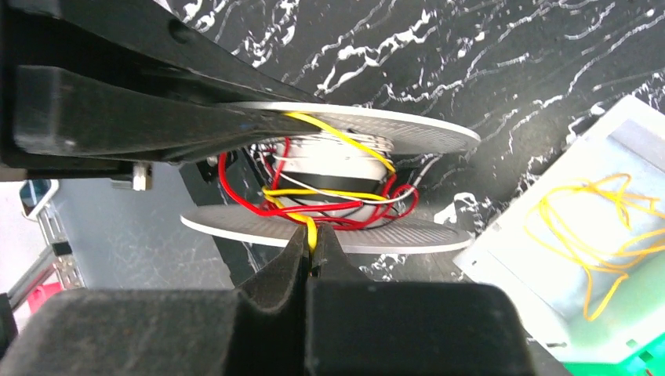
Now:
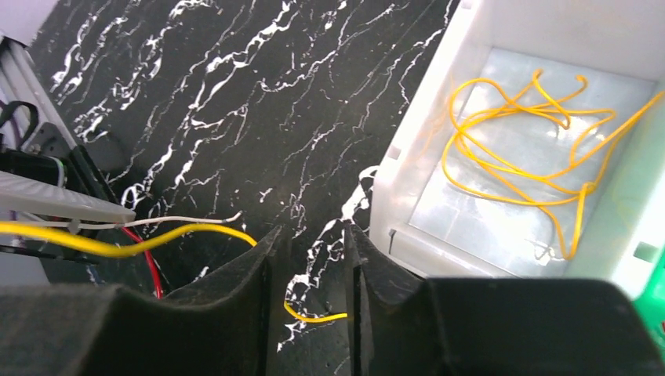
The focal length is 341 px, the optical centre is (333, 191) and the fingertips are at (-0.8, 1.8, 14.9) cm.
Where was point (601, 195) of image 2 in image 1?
[632, 278]
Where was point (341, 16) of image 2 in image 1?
[476, 48]
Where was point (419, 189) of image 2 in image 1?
[500, 225]
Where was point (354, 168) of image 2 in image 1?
[452, 189]
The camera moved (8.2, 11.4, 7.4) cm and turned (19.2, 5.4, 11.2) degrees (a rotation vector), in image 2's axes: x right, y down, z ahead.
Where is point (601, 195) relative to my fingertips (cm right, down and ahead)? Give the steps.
In image 1: (632, 278)
Lens distortion: small
Without the rotation = (632, 278) rotated by (-19.2, -5.4, -11.2) degrees = (632, 338)
Parallax in y = 338 - 195 = 143 px
Pixels from centre = 338 - 191 = 147 px
Depth = (focal length * move down - pixels from centre * move ahead) / parallax = (341 * 11.4 - 147 * 7.4) / 143 = (3887.4 - 1087.8) / 143 = 2799.6 / 143 = 19.6 cm
Right of the camera ~ 15.7 cm
Down from the camera ~ 0.2 cm
From the fingertips = (right, down, depth) - fingertips = (15.7, 0.2, 19.6) - (-0.8, 1.8, 14.9) = (16.5, -1.6, 4.7) cm
If I closed now, would that point be between the fingertips? no
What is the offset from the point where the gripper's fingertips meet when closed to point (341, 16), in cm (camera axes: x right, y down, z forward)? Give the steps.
In image 1: (476, 48)
Lens distortion: small
Without the rotation = (476, 48) rotated by (-19.2, -5.4, -11.2) degrees = (413, 153)
Parallax in y = 153 - 16 = 137 px
Pixels from centre = 153 - 191 = -38 px
Depth = (focal length * move down - pixels from centre * move ahead) / parallax = (341 * 11.4 - (-38) * 7.4) / 137 = (3887.4 - (-281.2)) / 137 = 4168.6 / 137 = 30.4 cm
Right of the camera = (x - centre x) * depth / focal length = (341 - 333) * 30.4 / 341 = 0.7 cm
Down from the camera = (y - centre y) * depth / focal length = (16 - 191) * 30.4 / 341 = -15.6 cm
From the fingertips = (right, down, depth) - fingertips = (0.7, -15.6, 30.4) - (-0.8, 1.8, 14.9) = (1.5, -17.4, 15.5) cm
If I closed now, would that point be between the fingertips? no
